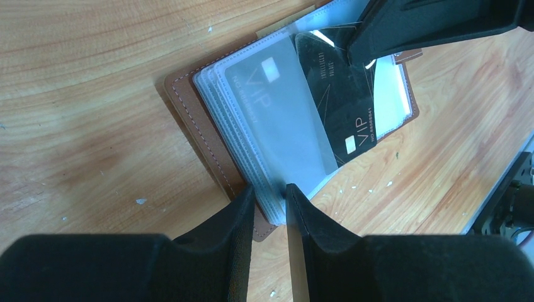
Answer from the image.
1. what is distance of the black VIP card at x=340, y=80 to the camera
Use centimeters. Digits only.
16.2
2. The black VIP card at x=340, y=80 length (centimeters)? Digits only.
8.3
